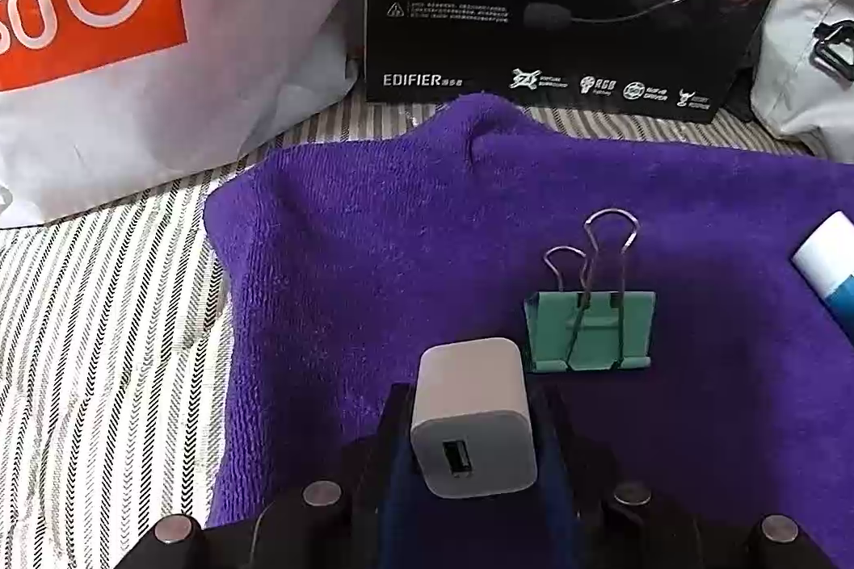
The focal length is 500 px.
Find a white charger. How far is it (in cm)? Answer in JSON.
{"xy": [470, 424], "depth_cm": 10.0}
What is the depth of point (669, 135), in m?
0.26
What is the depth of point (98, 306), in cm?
15.5
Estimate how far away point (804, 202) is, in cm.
21.2
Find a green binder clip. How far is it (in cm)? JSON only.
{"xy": [586, 330], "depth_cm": 15.6}
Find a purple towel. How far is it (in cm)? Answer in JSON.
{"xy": [358, 253], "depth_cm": 16.4}
